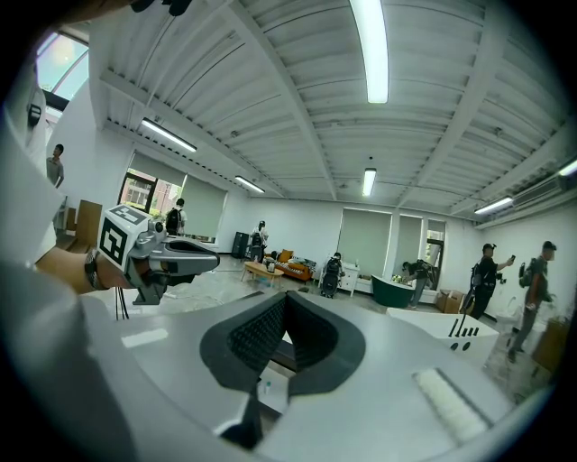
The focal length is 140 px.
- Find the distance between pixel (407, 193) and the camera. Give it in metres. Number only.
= 2.59
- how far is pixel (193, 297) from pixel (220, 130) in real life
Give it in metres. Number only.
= 3.00
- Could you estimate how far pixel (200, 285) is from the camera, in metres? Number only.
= 2.30
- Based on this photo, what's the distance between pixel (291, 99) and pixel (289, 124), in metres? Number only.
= 0.67
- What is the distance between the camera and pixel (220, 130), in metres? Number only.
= 2.10
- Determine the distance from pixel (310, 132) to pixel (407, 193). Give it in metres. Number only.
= 2.74
